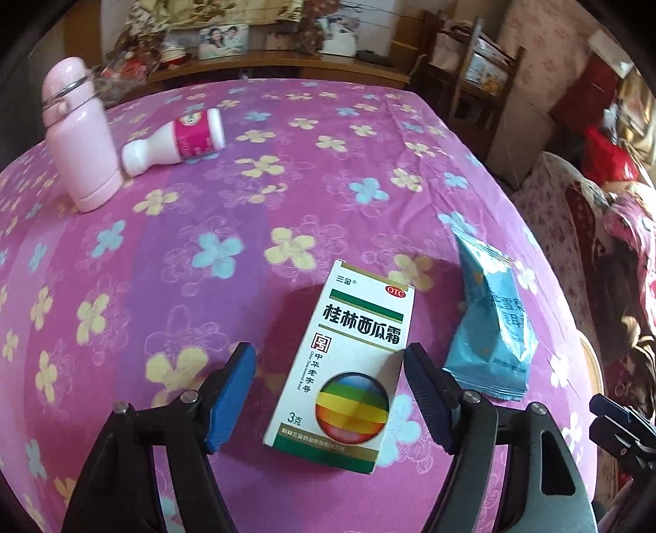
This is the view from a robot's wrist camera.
Input: Depth reading at the white medicine box? A rough figure will do. Answer in a sentence.
Output: It's about 0.11m away.
Input: Tell me how far into the scene pixel <116, 316> sits, measured from the camera. A rough figure will do. Tell me briefly.
Output: Around 0.13m.
Input: In terms of depth, which comes first from the camera: the worktop at pixel <286, 123> or pixel <235, 361>? Answer in a sentence.
Output: It's pixel <235, 361>.
Input: quick q: the small white bottle farther from cam than pixel <380, 342>?
Output: Yep
Input: At which pixel can you see the blue snack packet, and how far away, in metres?
Output: <492, 324>, 0.13m
